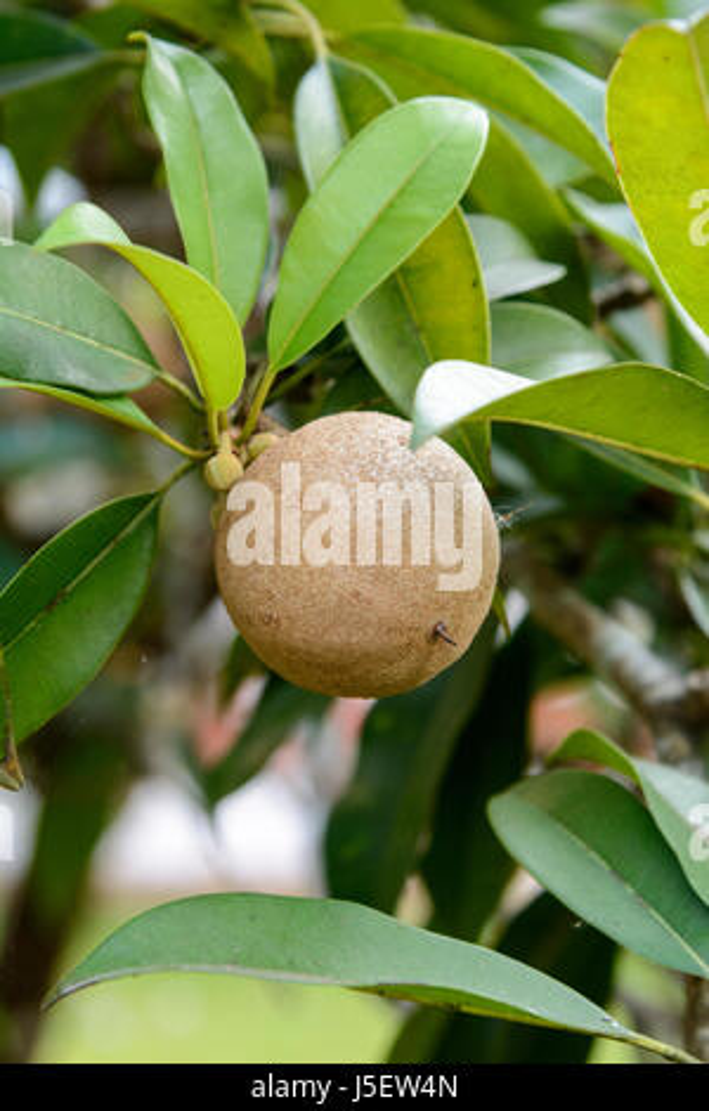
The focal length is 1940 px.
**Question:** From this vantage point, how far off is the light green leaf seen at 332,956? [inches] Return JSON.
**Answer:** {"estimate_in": 16.6}

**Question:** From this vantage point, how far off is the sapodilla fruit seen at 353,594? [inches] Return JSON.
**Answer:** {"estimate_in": 16.3}

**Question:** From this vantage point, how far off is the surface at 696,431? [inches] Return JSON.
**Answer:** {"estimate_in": 17.0}

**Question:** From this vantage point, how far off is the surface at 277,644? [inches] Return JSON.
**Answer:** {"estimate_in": 16.7}

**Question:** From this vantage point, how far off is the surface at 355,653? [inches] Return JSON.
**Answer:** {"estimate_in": 16.5}

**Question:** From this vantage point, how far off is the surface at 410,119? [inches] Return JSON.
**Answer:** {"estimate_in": 17.7}

